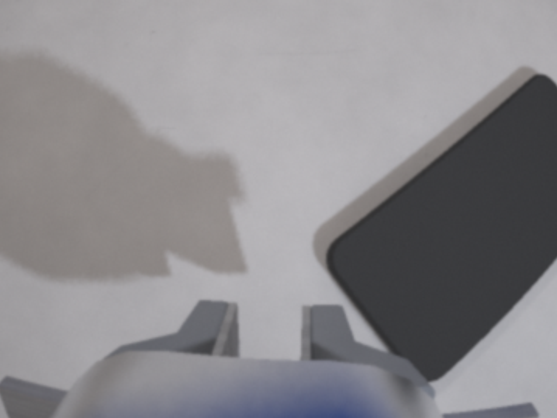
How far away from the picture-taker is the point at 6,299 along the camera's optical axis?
16.7cm

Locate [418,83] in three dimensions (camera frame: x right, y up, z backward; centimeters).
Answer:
(6.5, 5.8, -19.3)

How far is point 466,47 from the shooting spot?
0.650 ft

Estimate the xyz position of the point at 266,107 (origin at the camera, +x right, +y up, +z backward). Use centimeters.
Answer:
(-0.6, 4.3, -18.7)

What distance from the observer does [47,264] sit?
6.70 inches

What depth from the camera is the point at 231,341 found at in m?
0.122

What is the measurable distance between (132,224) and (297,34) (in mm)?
112

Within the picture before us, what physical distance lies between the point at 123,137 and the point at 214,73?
1.92 inches

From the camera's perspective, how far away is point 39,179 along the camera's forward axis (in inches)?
6.92

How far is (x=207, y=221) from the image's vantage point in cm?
17.7

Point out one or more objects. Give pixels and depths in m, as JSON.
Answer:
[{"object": "phone", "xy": [473, 229], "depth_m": 0.175}]

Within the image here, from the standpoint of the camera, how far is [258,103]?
7.35 inches

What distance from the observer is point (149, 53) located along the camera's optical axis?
0.188 metres
